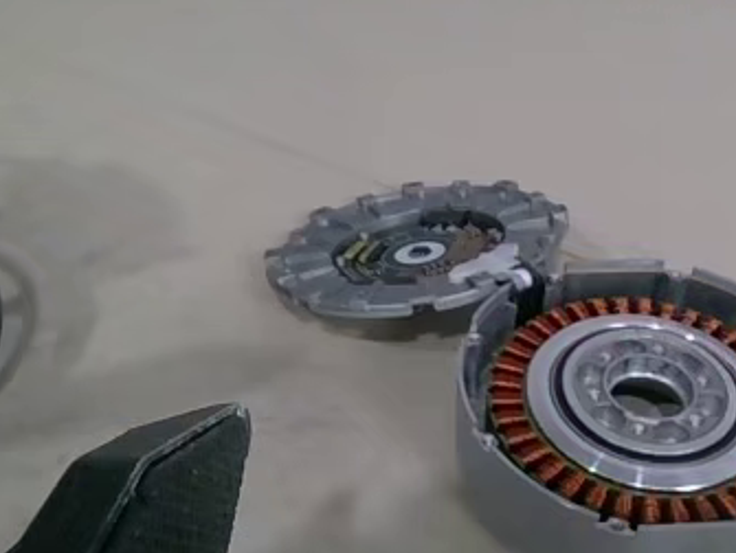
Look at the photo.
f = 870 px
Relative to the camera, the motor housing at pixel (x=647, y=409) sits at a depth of twenty centimetres.
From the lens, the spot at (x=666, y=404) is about twenty centimetres away.
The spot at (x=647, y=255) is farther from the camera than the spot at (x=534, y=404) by seven centimetres.
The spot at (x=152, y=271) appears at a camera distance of twenty-seven centimetres.
